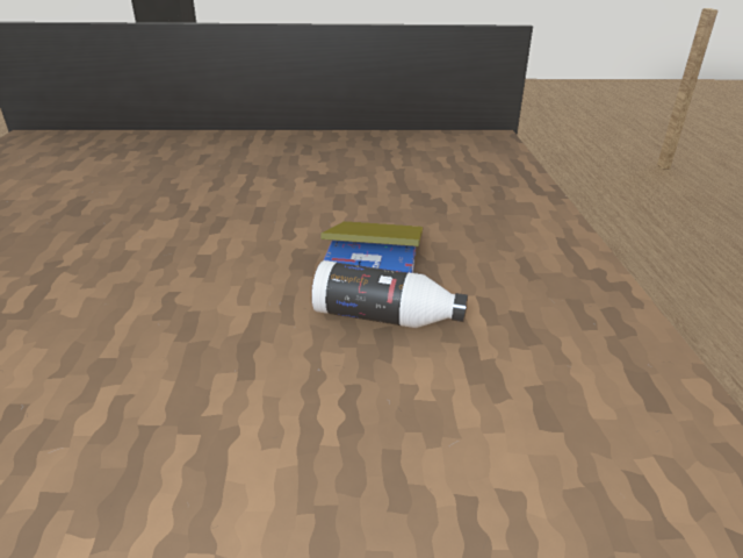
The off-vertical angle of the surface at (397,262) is 90°.
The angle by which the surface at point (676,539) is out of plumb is 90°.
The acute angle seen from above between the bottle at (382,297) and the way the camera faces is 75°.
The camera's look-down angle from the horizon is 32°.
